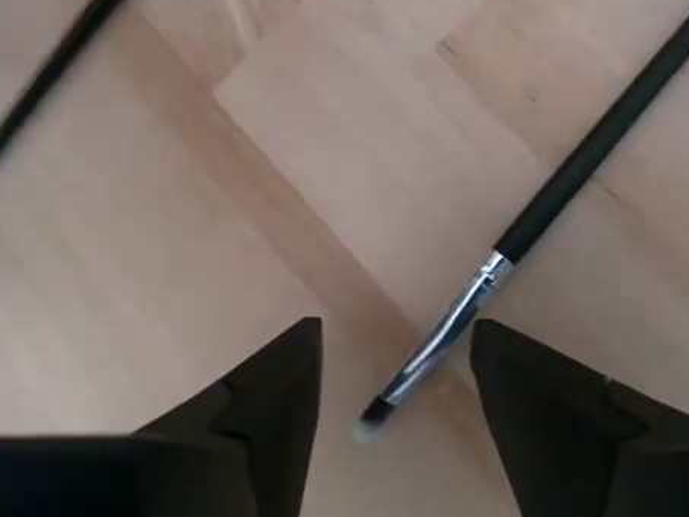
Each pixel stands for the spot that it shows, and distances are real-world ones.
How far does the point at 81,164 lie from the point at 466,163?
0.317ft

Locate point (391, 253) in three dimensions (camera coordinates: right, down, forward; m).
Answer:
(0.010, -0.001, 0.107)

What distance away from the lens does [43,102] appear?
13.1 centimetres

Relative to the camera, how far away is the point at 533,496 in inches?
3.11

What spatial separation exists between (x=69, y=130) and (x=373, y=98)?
0.081 m

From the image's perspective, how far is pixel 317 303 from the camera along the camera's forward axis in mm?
111

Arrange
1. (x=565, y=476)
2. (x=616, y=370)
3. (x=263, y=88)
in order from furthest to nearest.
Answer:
(x=263, y=88)
(x=616, y=370)
(x=565, y=476)

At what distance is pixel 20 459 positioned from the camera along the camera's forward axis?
0.035 meters

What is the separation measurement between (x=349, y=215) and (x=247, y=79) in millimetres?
41

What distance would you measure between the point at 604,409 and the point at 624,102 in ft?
0.209

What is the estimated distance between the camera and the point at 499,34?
103 mm

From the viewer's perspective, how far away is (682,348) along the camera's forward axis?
3.64 inches

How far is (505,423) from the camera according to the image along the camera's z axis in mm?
88

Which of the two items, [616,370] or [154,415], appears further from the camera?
[154,415]

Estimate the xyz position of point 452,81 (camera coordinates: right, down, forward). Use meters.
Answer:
(0.023, -0.038, 0.105)

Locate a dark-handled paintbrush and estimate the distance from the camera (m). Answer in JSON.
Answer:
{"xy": [581, 149], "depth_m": 0.097}

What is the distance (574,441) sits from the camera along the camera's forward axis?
0.216ft

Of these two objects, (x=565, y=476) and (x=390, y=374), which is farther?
(x=390, y=374)
